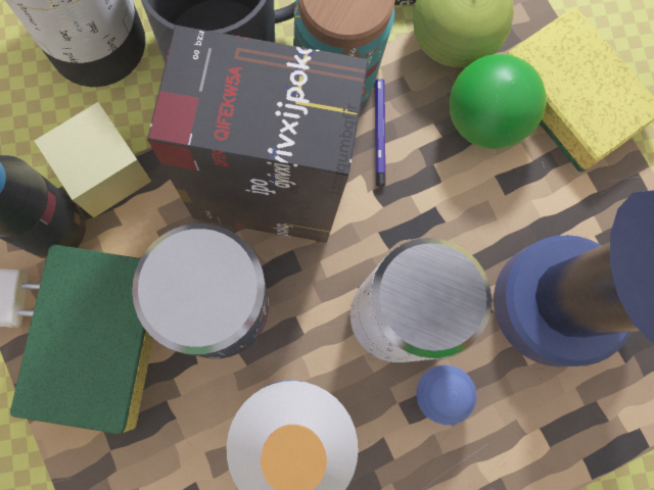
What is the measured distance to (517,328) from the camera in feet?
1.457

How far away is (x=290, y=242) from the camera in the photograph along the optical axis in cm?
47.9

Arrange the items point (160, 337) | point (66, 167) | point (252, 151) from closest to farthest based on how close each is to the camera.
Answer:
1. point (252, 151)
2. point (160, 337)
3. point (66, 167)

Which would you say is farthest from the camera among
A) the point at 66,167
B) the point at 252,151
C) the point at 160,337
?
the point at 66,167

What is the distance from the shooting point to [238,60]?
325 mm

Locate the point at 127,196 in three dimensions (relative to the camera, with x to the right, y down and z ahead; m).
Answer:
(-0.148, -0.036, 0.477)

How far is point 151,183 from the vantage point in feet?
1.576

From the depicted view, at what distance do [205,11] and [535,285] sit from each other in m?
0.322

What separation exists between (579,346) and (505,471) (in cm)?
10.1

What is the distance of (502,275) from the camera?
1.543 ft

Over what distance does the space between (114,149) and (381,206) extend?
195mm

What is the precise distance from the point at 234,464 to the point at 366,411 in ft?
0.481

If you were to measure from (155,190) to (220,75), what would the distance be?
179 mm

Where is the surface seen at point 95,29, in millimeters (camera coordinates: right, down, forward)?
(-153, -143, 423)

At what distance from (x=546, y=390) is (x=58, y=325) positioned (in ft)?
1.111

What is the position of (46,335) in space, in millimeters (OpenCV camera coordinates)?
(-183, 59, 418)

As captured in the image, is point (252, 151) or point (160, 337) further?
point (160, 337)

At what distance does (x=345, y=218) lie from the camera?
485 mm

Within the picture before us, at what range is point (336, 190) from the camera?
1.131 ft

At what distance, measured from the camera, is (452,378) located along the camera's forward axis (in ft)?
1.413

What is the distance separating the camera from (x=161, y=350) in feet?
1.500
